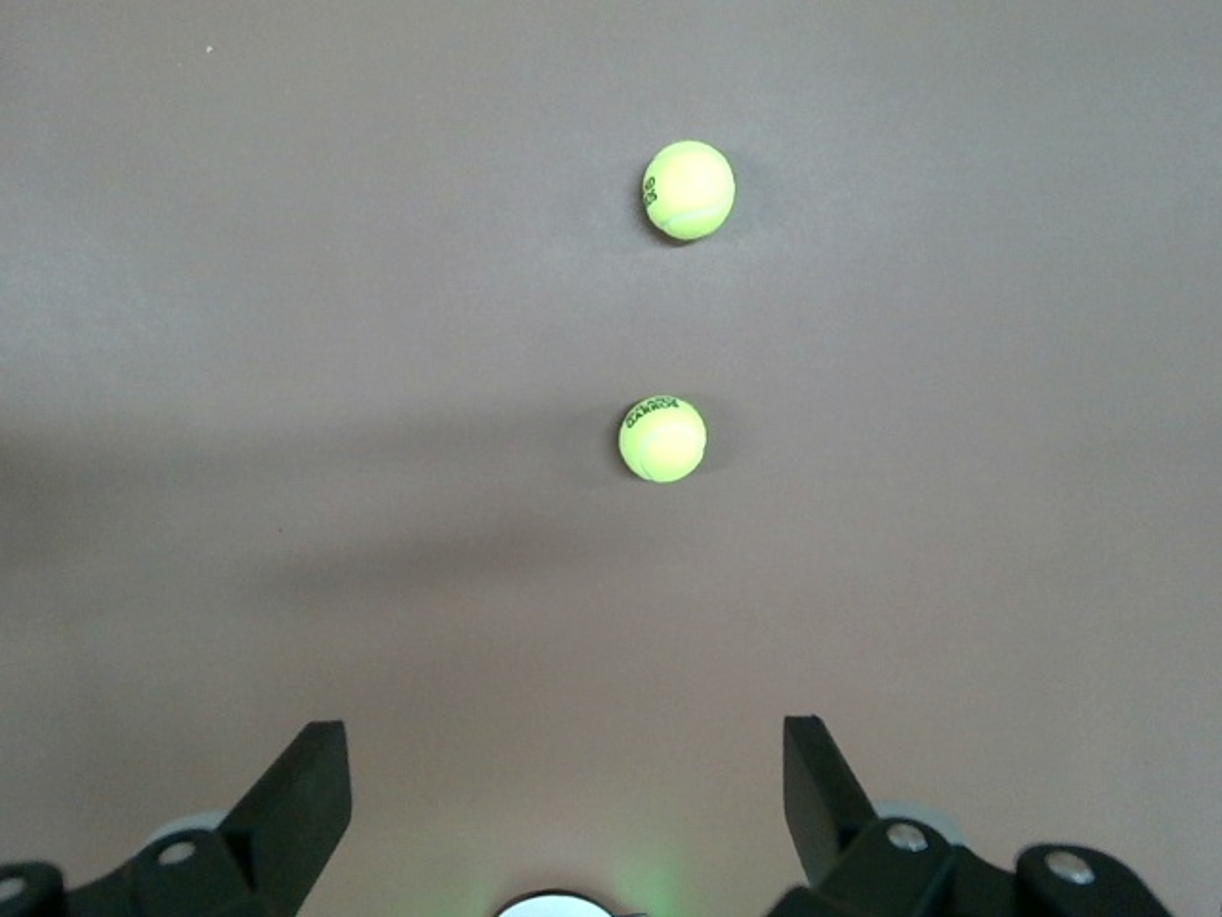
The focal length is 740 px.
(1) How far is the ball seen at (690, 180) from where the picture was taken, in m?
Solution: 0.522 m
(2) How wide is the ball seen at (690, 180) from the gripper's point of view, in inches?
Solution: 2.6 in
